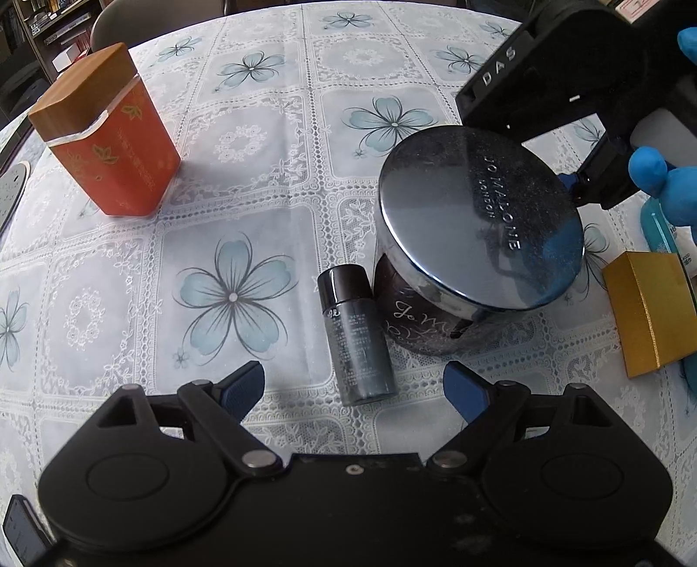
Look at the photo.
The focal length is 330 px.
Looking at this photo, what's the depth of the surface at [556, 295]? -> Its depth is about 3.7 in.
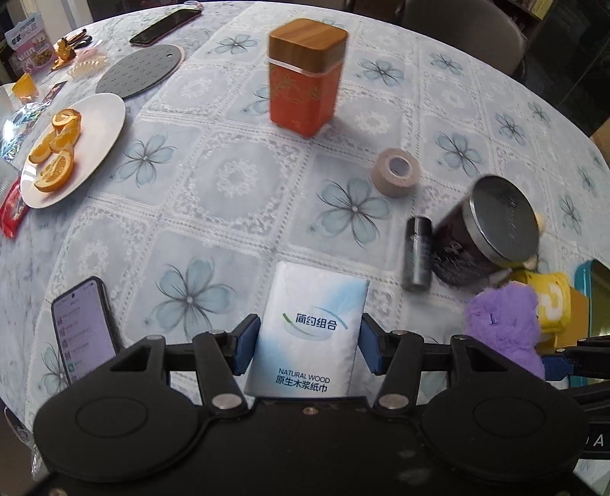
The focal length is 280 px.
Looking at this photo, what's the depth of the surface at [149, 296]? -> Its depth is about 9.8 in.
